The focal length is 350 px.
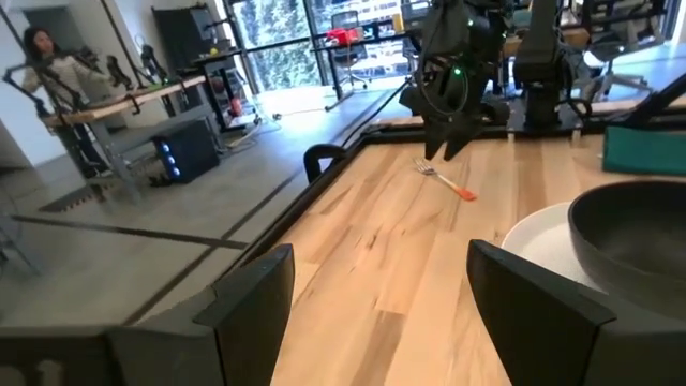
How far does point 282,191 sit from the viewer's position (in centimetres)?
274.9

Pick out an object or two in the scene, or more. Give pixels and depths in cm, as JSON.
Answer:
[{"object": "person", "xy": [48, 53], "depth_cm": 300.9}]

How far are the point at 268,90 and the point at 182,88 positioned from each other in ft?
6.272

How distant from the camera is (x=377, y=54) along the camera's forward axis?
4679 millimetres

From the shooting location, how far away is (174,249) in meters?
2.272

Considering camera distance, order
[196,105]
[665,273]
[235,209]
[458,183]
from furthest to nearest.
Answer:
[196,105] > [235,209] > [458,183] > [665,273]

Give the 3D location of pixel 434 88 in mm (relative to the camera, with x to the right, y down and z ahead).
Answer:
(121, -148, 475)

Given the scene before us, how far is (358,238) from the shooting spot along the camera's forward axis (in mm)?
488

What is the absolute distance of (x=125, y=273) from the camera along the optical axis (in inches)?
83.69

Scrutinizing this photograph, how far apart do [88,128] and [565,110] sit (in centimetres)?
356.8

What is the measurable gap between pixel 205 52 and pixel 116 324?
353.7cm

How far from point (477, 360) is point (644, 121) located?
0.551m

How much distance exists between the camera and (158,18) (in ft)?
12.915

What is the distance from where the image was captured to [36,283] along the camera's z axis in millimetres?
2229

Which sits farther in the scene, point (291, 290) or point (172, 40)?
point (172, 40)

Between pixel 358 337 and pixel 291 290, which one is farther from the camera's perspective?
pixel 358 337

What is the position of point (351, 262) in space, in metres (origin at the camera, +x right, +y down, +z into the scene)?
(0.006, 0.083, 0.445)

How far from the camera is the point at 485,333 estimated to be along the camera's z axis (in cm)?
31.5
